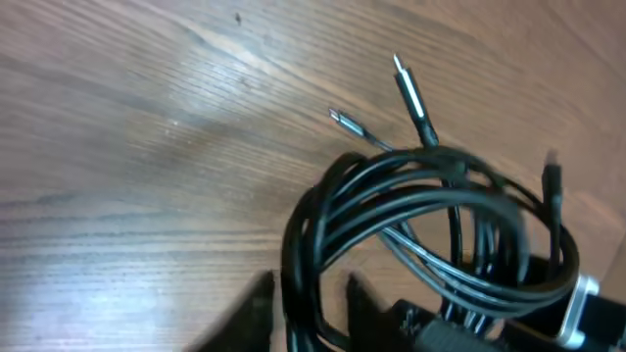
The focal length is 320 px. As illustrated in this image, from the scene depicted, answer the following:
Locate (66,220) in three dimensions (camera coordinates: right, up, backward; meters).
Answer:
(-0.204, -0.036, -0.261)

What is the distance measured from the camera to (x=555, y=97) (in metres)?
0.473

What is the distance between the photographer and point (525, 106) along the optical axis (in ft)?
1.479

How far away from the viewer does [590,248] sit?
63.2 cm

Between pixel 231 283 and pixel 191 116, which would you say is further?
pixel 231 283

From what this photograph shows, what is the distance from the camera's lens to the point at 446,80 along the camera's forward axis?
0.382 m

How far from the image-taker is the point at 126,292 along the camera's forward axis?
0.968ft

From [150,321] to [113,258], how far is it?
0.077 m

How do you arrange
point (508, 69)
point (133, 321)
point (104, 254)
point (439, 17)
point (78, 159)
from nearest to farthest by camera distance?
point (78, 159) < point (104, 254) < point (133, 321) < point (439, 17) < point (508, 69)

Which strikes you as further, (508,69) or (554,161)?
(554,161)

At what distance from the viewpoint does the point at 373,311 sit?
69 mm

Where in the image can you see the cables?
[421,204]

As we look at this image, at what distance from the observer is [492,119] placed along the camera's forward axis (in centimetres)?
43.0

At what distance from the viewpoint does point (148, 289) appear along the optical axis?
302 millimetres

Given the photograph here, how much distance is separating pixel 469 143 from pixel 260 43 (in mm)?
302

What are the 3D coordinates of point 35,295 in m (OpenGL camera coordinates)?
(-0.233, -0.100, -0.266)

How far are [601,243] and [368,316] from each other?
0.824 meters

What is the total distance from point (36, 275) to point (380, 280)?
0.361 meters
